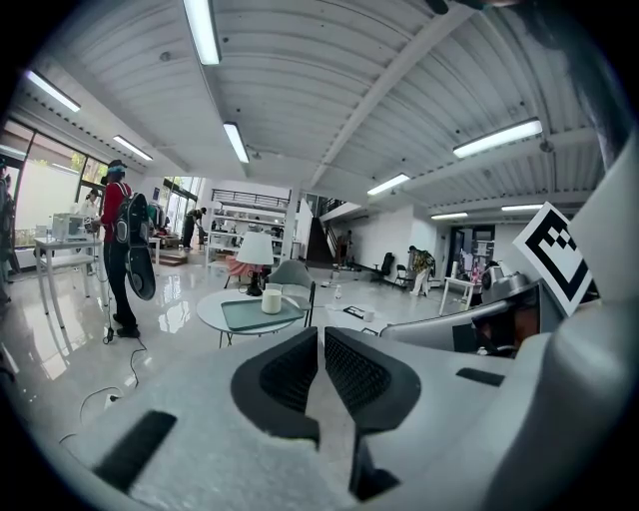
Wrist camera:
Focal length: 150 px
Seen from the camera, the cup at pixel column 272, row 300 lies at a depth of 0.614 m.
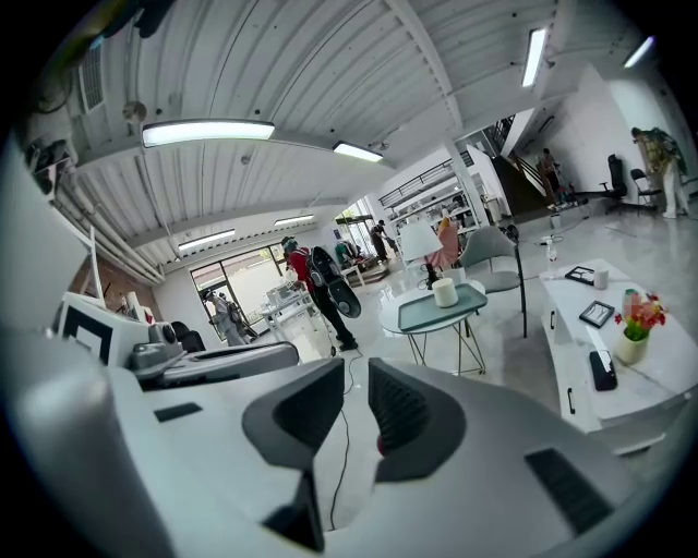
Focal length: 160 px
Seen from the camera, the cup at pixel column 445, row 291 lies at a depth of 0.560 m.
